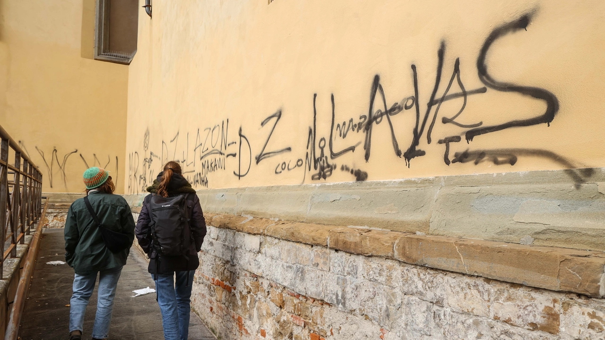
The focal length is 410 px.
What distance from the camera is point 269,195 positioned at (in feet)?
12.8

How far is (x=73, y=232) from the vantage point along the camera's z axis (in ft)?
12.1

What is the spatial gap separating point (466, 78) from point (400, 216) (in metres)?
0.84

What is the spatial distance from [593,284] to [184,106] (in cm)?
623

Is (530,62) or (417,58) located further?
(417,58)

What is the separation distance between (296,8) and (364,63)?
1.20 meters

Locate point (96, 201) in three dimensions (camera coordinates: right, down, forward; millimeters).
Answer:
(-1869, 289, 3730)

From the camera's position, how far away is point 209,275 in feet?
15.4

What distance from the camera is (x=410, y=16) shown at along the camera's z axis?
98.0 inches

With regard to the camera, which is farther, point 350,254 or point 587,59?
point 350,254

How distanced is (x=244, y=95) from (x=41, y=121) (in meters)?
10.6

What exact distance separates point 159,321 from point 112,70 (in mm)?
11223

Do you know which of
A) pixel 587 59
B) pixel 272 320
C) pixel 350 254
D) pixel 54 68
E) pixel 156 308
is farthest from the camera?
pixel 54 68

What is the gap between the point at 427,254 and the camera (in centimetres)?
197

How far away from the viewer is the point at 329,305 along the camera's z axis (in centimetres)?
271

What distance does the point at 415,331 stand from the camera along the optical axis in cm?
205

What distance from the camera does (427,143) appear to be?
2332mm

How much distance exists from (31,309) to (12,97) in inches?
387

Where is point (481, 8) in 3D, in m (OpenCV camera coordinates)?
(0.91, -0.82, 2.09)

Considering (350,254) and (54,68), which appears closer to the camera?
(350,254)

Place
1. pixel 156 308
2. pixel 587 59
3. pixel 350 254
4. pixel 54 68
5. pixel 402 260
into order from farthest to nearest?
pixel 54 68
pixel 156 308
pixel 350 254
pixel 402 260
pixel 587 59

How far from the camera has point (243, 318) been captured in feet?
12.7

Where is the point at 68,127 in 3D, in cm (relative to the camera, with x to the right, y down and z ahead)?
(-727, -133, 1279)
